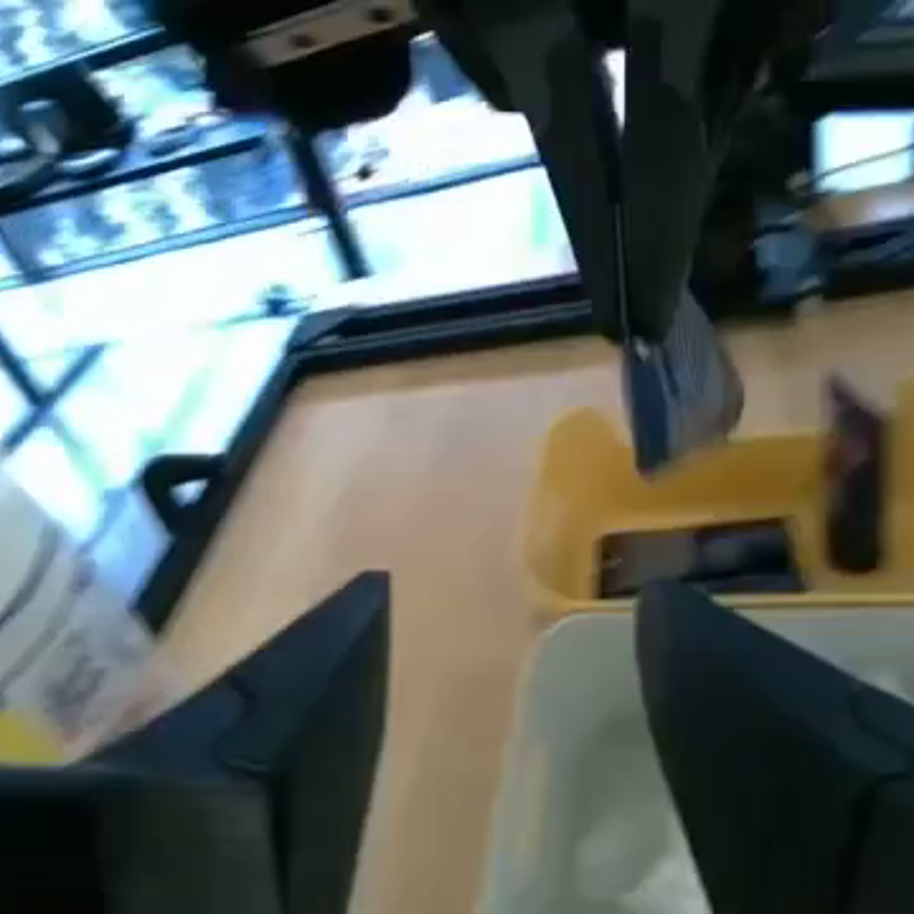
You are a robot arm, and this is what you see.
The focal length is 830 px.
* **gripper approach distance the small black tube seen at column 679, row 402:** 5.0 centimeters.
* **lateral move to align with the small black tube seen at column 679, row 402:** Right: 3.5 centimeters.
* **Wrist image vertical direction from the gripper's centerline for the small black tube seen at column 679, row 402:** Up.
